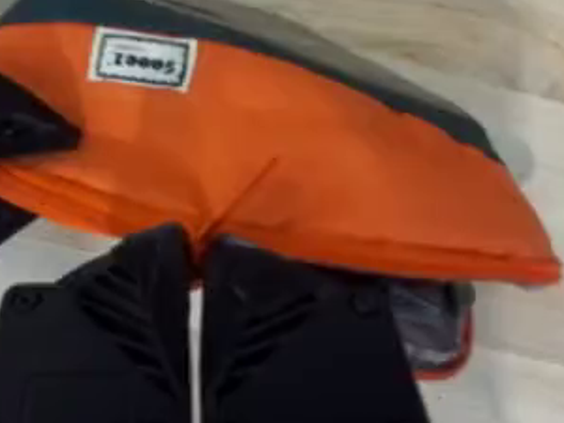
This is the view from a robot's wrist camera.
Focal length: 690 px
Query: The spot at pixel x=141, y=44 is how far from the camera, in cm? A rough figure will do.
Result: about 24 cm
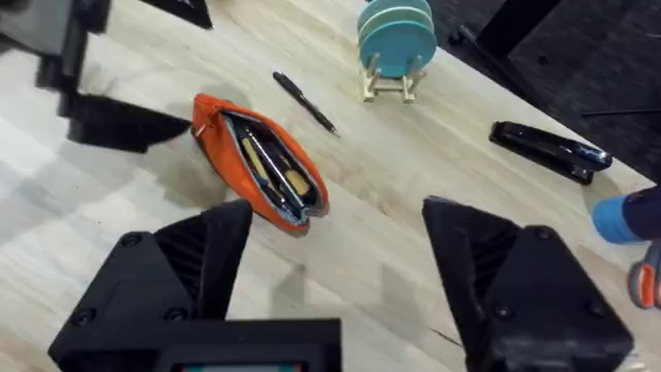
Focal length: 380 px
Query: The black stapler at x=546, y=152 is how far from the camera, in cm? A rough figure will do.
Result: about 60 cm
